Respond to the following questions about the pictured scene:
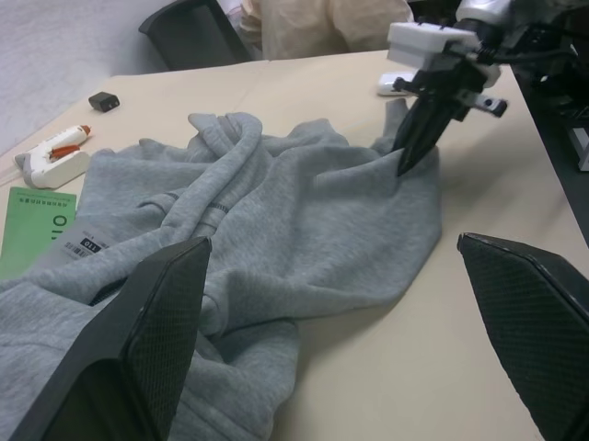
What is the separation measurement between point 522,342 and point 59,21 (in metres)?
0.881

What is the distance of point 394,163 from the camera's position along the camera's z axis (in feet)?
1.008

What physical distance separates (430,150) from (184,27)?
0.804 meters

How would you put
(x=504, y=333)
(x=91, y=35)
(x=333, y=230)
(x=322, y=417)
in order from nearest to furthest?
(x=504, y=333) < (x=322, y=417) < (x=333, y=230) < (x=91, y=35)

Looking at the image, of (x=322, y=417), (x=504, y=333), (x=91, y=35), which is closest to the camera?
(x=504, y=333)

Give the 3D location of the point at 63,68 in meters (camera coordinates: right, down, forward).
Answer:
(-0.447, -0.300, 0.694)

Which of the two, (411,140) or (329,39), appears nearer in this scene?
(411,140)

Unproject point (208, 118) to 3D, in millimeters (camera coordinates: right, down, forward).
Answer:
(-96, -116, 404)

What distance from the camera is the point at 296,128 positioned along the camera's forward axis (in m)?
0.397

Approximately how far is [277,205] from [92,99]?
61.2 cm

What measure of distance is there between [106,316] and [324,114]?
0.452 metres

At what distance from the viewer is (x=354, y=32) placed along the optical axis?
0.713 metres

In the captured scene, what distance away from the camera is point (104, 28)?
0.765 metres

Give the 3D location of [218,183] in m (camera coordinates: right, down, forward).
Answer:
(-0.060, -0.031, 0.287)

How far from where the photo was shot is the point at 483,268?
0.090 metres

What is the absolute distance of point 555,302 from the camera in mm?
65

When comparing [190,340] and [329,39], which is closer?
[190,340]

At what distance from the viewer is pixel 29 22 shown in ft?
2.069

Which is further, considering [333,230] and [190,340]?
[333,230]

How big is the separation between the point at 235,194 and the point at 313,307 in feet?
0.385

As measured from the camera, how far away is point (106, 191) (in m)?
0.358

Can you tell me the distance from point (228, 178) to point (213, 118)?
0.454 feet

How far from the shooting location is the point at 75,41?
71.3 centimetres
